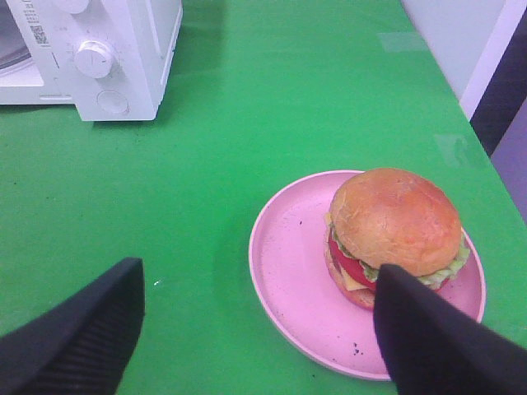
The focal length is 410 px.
What about the golden-brown bun burger at (396,234), within 20 in of the jaw tips?
A: No B: Yes

B

